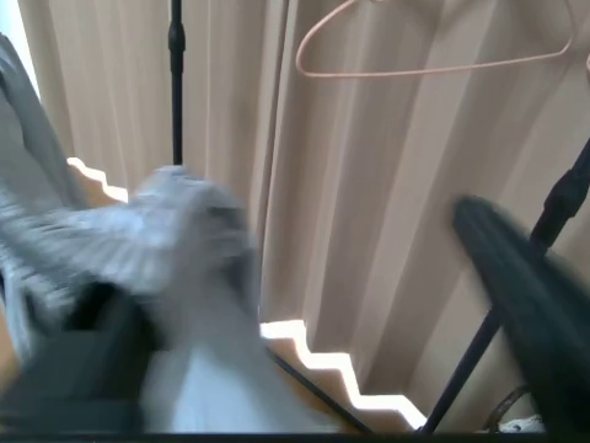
Q1. Measure how much further back the point at (x=39, y=71) is relative to the point at (x=306, y=185). I need it in meters.
A1. 0.742

Q2. Measure how much further back the point at (x=243, y=195) is relative to the point at (x=497, y=89). I need it in meters.
A2. 0.552

Q3. What distance separates the point at (x=429, y=286) from the camera (meters)?
A3. 0.844

Q4. Need depth of the point at (x=348, y=245) from the camera. I need it in meters.
A4. 0.930

